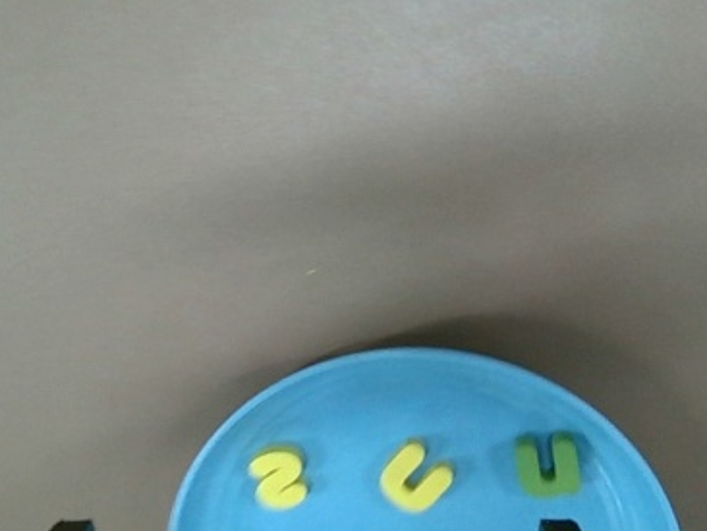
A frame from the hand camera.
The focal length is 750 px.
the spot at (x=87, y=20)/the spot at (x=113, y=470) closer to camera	the spot at (x=87, y=20)
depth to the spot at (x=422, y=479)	0.290 meters
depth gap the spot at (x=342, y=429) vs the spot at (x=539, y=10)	0.039 meters
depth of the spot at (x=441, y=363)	0.270 meters
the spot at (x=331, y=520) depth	0.303 meters
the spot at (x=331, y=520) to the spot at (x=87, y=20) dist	0.214 meters
